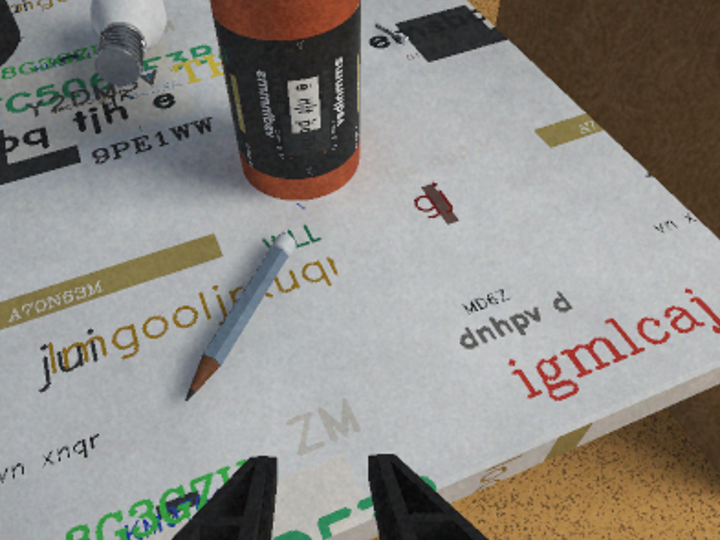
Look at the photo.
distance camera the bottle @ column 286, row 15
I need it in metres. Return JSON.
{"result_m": 0.233}
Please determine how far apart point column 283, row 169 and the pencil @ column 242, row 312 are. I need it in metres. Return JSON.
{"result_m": 0.075}
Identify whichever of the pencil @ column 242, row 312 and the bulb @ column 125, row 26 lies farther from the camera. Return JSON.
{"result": "bulb"}
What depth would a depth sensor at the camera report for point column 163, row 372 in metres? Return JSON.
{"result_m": 0.256}
